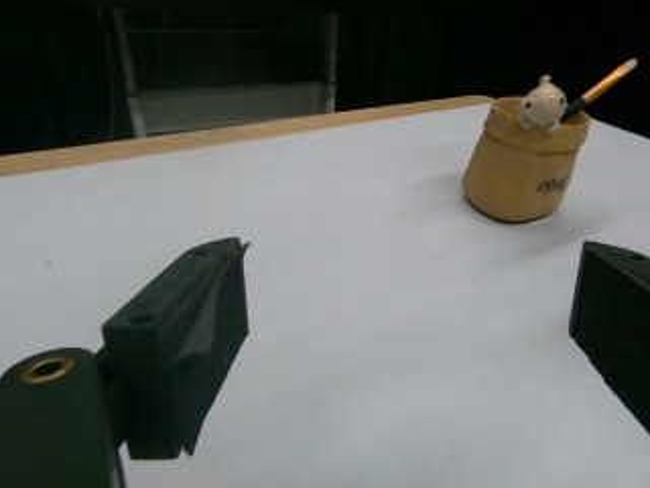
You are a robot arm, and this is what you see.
The front-to-back separation from the tan sack-shaped pot at pixel (527,165) back to the point at (646,145) is 18.8 cm.
Looking through the camera, the point at (382,29) is about 205.7 cm away.
Checking the point at (451,428) against the point at (482,194), the farther from the camera turns out to be the point at (482,194).
